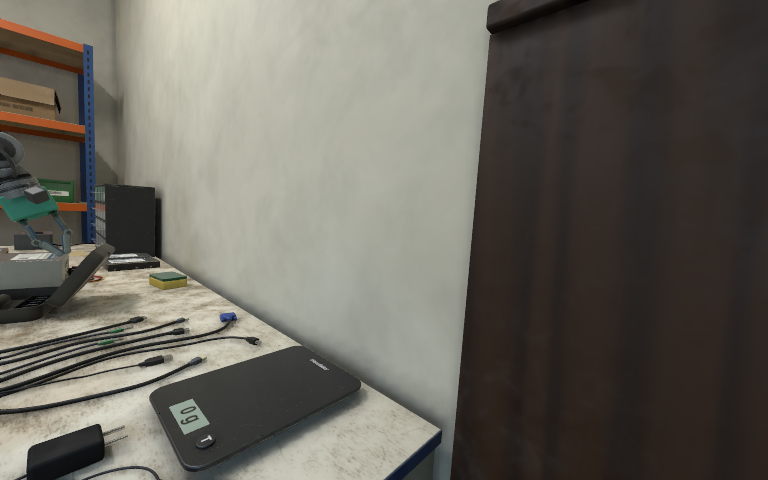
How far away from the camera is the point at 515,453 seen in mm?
317

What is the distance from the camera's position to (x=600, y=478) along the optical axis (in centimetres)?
26.8

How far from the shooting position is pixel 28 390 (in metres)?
0.398

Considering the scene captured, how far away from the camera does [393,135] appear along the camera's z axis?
1.450 feet

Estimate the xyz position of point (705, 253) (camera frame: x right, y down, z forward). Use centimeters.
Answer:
(23.1, 1.0, 22.2)

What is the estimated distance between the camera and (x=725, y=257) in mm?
216

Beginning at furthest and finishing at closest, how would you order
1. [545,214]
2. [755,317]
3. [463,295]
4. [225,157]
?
[225,157]
[463,295]
[545,214]
[755,317]

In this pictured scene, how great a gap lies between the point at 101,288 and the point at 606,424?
44.41 inches

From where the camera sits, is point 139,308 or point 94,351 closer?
point 94,351

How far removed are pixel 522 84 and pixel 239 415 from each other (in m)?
0.465

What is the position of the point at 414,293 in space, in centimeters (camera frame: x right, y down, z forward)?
(4.2, 7.3, 42.3)

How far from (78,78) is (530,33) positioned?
2783 mm

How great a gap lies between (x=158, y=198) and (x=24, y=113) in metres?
0.994

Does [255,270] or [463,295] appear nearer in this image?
[463,295]

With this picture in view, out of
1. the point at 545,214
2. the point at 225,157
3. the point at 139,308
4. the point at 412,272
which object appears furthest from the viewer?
the point at 225,157

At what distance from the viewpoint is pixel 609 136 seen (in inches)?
10.17

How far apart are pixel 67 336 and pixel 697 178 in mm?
872

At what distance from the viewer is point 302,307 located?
0.612 meters

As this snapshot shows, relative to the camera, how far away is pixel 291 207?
2.070 feet

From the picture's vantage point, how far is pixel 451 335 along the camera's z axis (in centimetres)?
38.5

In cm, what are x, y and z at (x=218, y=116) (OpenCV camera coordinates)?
(-47.3, -35.3, 88.4)

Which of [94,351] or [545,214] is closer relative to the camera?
[545,214]

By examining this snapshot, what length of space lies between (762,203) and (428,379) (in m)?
0.350
